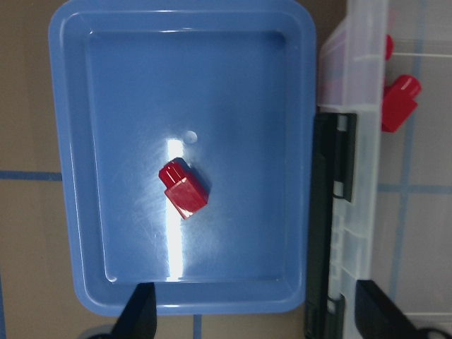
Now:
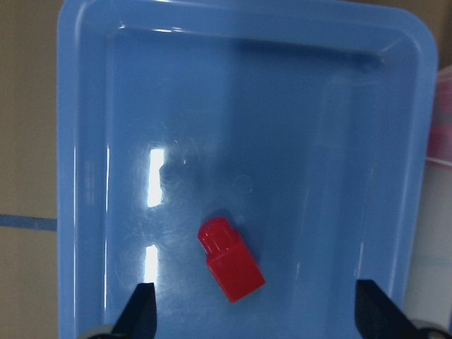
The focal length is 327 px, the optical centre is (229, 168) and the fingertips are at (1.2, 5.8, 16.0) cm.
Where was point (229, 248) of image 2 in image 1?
[180, 180]
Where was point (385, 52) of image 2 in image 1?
[281, 29]
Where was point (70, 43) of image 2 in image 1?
[58, 48]
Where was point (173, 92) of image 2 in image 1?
[133, 75]
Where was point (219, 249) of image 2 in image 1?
[174, 181]
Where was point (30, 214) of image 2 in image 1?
[45, 170]
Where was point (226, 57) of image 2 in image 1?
[168, 46]
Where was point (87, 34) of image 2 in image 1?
[69, 41]
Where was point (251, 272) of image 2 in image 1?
[197, 197]
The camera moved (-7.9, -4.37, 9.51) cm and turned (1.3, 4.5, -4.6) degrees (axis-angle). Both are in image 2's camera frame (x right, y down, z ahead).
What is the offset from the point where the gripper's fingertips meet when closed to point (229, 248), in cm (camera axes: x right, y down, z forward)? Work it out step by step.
In image 1: (180, 180)
Lens distortion: small
With the camera's turn undone = (180, 180) rotated by (-1.3, -4.5, 4.6) degrees = (152, 183)
Disparity in x = 152 - 229 = -77 px
Pixels from centre = 152 - 229 = -77 px
Depth = (focal length * move right - pixels from centre * move ahead) / disparity = (327 * (-7.9) - (-77) * 9.51) / (-77) = (-2583.3 - (-732.27)) / (-77) = -1851.03 / (-77) = 24.0 cm
Right of the camera = (x - centre x) * depth / focal length = (229 - 229) * 24.0 / 327 = 0.0 cm
Down from the camera = (y - centre y) * depth / focal length = (248 - 168) * 24.0 / 327 = 5.9 cm
Offset = (right, down, depth) - fingertips = (0.0, 5.9, 24.0) - (1.2, 5.8, 16.0) = (-1.2, 0.1, 8.0) cm
Would closing now pinch that exact spot? no
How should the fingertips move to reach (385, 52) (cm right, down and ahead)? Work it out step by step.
In image 1: (281, 29)
Lens distortion: small
With the camera's turn undone = (281, 29) rotated by (-1.3, -4.5, 4.6) degrees = (265, 43)
Disparity in x = 265 - 385 = -120 px
Pixels from centre = 265 - 229 = 36 px
Depth = (focal length * move right - pixels from centre * move ahead) / disparity = (327 * (-7.9) - 36 * 9.51) / (-120) = (-2583.3 - 342.36) / (-120) = -2925.66 / (-120) = 24.4 cm
Right of the camera = (x - centre x) * depth / focal length = (385 - 229) * 24.4 / 327 = 11.6 cm
Down from the camera = (y - centre y) * depth / focal length = (52 - 168) * 24.4 / 327 = -8.7 cm
Offset = (right, down, depth) - fingertips = (11.6, -8.7, 24.4) - (1.2, 5.8, 16.0) = (10.4, -14.5, 8.4) cm
Would closing now pinch that exact spot? no
